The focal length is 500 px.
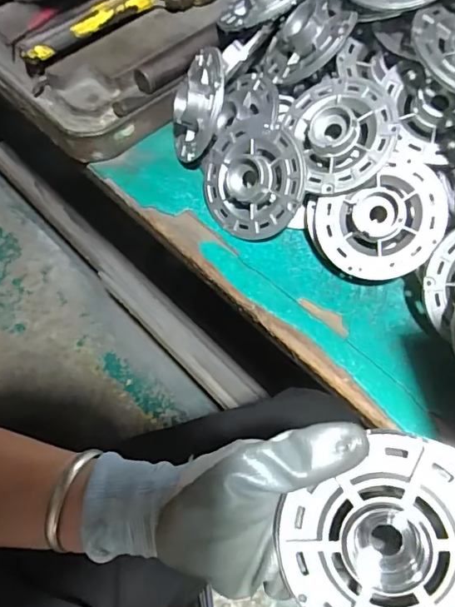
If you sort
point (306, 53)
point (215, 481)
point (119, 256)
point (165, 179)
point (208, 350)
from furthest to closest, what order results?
point (119, 256), point (208, 350), point (165, 179), point (306, 53), point (215, 481)

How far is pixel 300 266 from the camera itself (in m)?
0.491

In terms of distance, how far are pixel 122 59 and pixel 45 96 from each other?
0.097 metres

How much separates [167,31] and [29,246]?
3.065ft

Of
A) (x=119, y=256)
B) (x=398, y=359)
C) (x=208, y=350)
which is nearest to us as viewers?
(x=398, y=359)

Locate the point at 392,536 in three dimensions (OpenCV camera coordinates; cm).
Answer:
(8.5, 12.0, 25.1)

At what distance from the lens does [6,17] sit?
1.975ft

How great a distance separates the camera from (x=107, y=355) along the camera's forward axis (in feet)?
3.932

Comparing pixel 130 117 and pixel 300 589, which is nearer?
pixel 300 589

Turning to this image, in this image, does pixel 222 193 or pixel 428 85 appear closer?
pixel 428 85

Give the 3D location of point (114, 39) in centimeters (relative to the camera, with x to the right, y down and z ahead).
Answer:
(-12.3, -28.6, 56.4)

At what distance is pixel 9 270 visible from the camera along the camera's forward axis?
4.402 ft

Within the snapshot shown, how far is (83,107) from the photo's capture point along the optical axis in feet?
1.796

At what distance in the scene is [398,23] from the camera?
0.468 meters

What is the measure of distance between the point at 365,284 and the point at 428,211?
86 mm

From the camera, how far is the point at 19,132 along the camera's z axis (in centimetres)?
143.8

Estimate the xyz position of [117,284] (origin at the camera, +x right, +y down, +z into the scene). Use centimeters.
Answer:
(-22.4, -3.8, 104.2)

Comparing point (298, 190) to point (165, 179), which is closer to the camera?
point (298, 190)

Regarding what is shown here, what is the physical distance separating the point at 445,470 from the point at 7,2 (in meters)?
0.671

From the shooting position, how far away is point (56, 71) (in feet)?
1.815

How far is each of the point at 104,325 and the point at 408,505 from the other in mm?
1074

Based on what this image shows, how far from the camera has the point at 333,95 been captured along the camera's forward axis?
47.3 cm

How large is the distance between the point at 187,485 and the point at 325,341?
236mm
